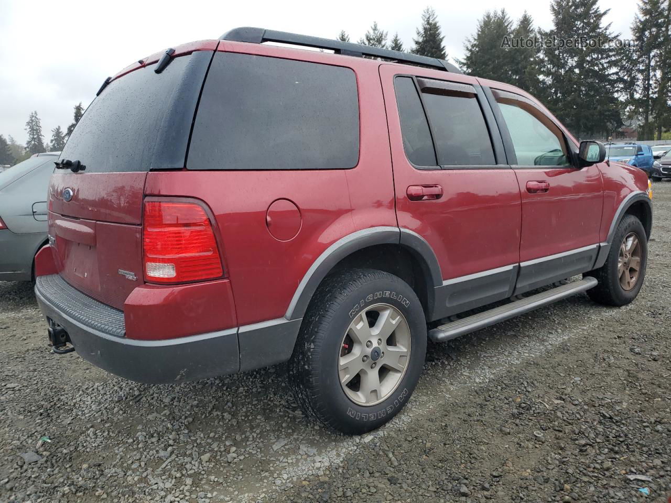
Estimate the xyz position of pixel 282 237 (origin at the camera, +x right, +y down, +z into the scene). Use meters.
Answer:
(-0.23, -0.06, 2.03)

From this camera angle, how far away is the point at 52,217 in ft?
8.91

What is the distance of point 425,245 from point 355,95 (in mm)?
885

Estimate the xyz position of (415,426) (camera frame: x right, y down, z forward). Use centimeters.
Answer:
(43, 94, 249)

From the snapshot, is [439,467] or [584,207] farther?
[584,207]

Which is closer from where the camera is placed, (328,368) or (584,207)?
(328,368)

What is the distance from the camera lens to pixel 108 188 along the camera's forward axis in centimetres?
207

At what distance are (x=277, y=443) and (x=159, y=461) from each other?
1.87 feet

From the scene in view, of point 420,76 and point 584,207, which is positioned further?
point 584,207

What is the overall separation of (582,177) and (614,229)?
2.34 feet

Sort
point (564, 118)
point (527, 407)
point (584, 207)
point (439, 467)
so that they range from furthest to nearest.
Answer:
point (564, 118) → point (584, 207) → point (527, 407) → point (439, 467)

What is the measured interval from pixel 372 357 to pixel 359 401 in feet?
0.76

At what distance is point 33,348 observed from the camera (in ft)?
12.1

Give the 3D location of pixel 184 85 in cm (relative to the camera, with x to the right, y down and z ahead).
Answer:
(-63, -69, 194)

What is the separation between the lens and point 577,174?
11.7 feet

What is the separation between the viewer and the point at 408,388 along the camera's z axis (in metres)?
2.54

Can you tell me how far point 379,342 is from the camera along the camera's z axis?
241 cm

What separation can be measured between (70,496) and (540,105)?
3.83m

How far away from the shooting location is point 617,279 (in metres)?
4.11

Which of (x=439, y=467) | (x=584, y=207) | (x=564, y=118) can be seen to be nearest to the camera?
(x=439, y=467)

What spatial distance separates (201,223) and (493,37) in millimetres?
54825

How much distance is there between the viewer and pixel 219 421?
2582 millimetres

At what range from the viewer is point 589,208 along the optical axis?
12.0 feet
